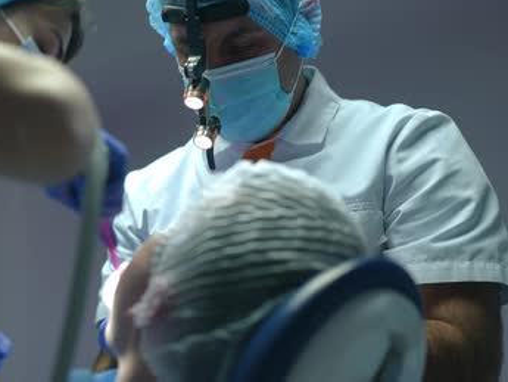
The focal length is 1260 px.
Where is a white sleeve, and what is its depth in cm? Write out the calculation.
Location: (443, 210)
Edge pixels: (407, 123), (504, 303)
Apparent size = √((504 − 407)² + (303 − 123)²) = 204 px
Actual size ≈ 27.0 cm
Depth = focal length × actual size ÷ apparent size = 1260 × 27.0 ÷ 204 = 166.8 cm
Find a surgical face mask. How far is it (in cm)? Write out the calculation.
Location: (249, 98)
Edge pixels: (224, 136), (280, 47)
Apparent size = √((280 − 224)² + (136 − 47)²) = 105 px
Actual size ≈ 15.3 cm
Depth = focal length × actual size ÷ apparent size = 1260 × 15.3 ÷ 105 = 183.6 cm
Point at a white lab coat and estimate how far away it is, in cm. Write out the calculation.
Location: (370, 177)
Edge pixels: (128, 174), (496, 201)
Apparent size = √((496 − 128)² + (201 − 174)²) = 369 px
Actual size ≈ 50.9 cm
Depth = focal length × actual size ÷ apparent size = 1260 × 50.9 ÷ 369 = 173.8 cm
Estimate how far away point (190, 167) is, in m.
1.960
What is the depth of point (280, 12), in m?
1.847
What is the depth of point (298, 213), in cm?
118.2
